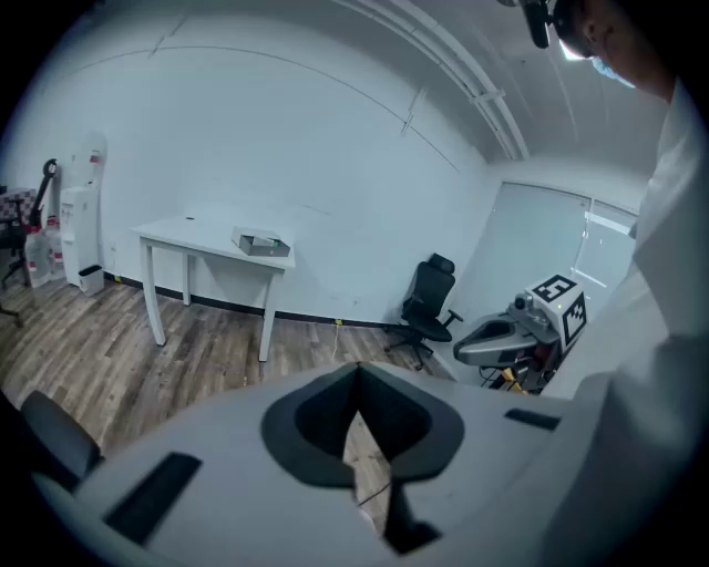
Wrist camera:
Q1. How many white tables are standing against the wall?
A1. There is one white table.

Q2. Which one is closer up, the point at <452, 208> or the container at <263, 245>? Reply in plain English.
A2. The container at <263, 245>.

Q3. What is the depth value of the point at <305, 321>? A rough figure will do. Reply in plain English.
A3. 154 centimeters.

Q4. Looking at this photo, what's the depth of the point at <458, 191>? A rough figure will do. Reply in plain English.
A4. Roughly 154 centimeters.

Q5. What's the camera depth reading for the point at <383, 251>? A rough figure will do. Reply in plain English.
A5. 154 centimeters or so.

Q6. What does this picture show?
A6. A fisheye view of a white-walled room with a wood-look floor, furniture along the wall, and gripper parts in the foreground.

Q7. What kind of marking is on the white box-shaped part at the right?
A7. Black and white square markers

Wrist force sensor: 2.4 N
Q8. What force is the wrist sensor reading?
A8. 2.4 N

